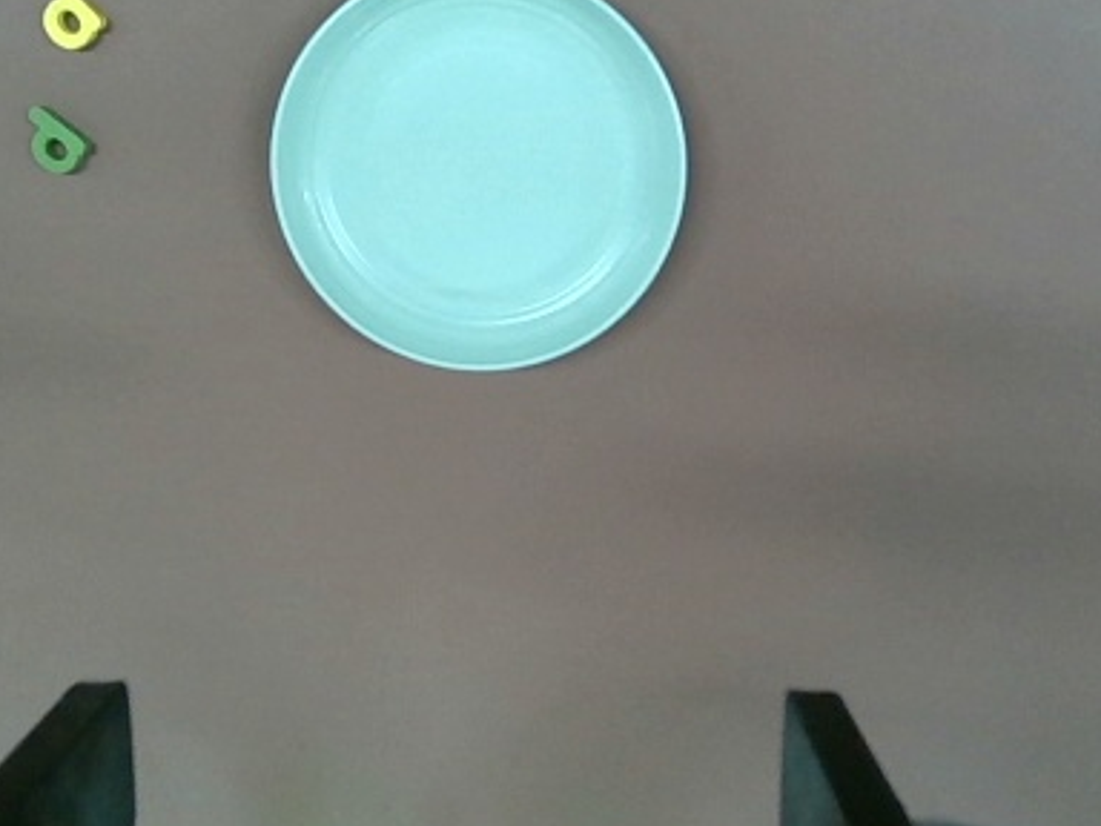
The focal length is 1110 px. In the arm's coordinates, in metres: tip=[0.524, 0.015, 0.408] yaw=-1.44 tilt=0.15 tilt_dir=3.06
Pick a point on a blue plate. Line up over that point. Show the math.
Blue plate: at (480, 141)
Spot straight below the gripper: (536, 222)
Error right in the image ≈ -0.028 m
Error up in the image ≈ 0.040 m
Image right, in the arm's axes = (cos(yaw), sin(yaw)) = (cos(-1.44), sin(-1.44)) = (0.130, -0.991)
Image up, in the arm's axes = (-sin(yaw), cos(yaw)) = (0.991, 0.130)
Move = error right × image right + error up × image up = -0.028 × (0.130, -0.991) + 0.040 × (0.991, 0.130) = (0.036, 0.033) m
New position = tip + move = (0.524, 0.015) + (0.036, 0.033) = (0.560, 0.048) m
Distance to move = √(0.036² + 0.033²) = 0.049 m
Lined up before the move (within 0.02 m)? 0.049 ≥ 0.02, so no
